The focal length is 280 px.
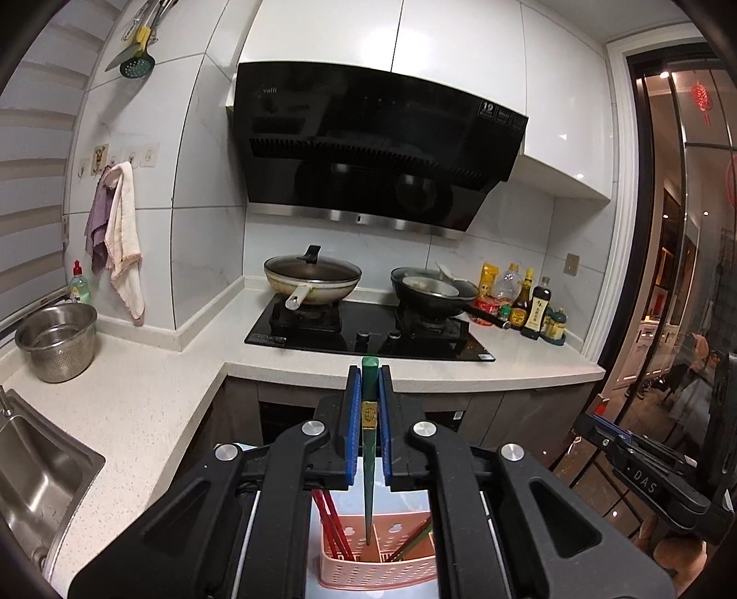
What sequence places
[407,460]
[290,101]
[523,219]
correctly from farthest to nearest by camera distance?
[523,219] > [290,101] > [407,460]

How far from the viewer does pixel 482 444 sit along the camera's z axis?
83.4 centimetres

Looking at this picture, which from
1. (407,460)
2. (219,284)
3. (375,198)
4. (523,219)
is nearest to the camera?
(407,460)

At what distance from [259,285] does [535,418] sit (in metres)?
1.220

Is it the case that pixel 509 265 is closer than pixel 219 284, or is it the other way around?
pixel 219 284

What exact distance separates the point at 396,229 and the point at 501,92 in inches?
27.56

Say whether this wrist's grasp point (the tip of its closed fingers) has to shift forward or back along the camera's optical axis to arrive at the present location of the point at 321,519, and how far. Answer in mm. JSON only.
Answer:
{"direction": "forward", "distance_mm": 94}

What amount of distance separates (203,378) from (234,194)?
26.43 inches

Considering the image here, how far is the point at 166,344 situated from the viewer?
58.4 cm

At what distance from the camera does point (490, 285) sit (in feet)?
4.062

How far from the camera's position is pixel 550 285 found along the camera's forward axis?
1.214m

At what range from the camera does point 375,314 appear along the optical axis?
1.075 m

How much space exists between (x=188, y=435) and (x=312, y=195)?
2.852ft

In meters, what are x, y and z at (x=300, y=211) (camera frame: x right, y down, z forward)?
(-0.265, -0.340, 1.039)

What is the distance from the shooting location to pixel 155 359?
0.539 m

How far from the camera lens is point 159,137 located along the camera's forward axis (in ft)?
1.447

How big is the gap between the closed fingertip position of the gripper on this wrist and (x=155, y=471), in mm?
425

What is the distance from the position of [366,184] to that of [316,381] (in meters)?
0.684

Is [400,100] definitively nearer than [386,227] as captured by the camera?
Yes

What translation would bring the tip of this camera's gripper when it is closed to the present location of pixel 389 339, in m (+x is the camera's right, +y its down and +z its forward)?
(0.061, 0.084, 0.697)

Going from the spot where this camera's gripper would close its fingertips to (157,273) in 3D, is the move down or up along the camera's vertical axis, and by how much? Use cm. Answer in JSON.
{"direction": "up", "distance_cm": 9.7}

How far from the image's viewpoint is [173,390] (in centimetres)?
46.5

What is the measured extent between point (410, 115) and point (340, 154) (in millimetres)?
254

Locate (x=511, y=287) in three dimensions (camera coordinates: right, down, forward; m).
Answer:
(0.658, -0.055, 1.195)

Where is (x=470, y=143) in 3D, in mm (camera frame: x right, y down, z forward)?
(309, -474, 728)

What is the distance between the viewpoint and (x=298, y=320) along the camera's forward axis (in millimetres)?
880

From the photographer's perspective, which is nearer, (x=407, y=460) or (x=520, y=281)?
(x=407, y=460)
